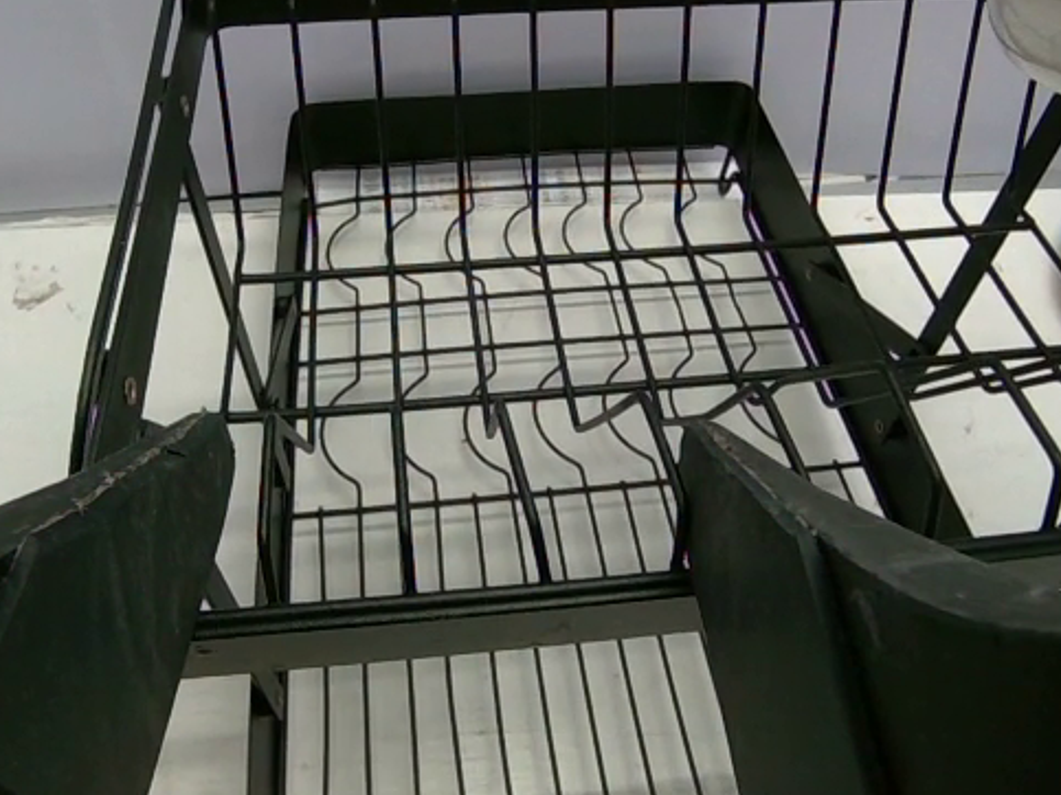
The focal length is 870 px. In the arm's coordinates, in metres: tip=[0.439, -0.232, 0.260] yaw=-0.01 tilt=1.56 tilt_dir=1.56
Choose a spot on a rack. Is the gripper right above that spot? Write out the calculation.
Rack: at (460, 563)
Where the gripper would land: (433, 773)
Gap right in the picture: about 0.008 m
Gap up in the picture: about 0.087 m
Picture right, in the arm's axes = (cos(yaw), sin(yaw)) = (cos(-0.01), sin(-0.01)) = (1.000, -0.010)
Picture up, in the arm's axes = (-sin(yaw), cos(yaw)) = (0.010, 1.000)
Move = gap right * picture right + gap up * picture up = 0.008 * (1.000, -0.010) + 0.087 * (0.010, 1.000) = (0.009, 0.087) m
New position = tip + move = (0.439, -0.232) + (0.009, 0.087) = (0.448, -0.145) m
Distance to move = sqrt(0.009^2 + 0.087^2) = 0.087 m
Lined up (within 0.02 m)? 0.087 >= 0.02, so no
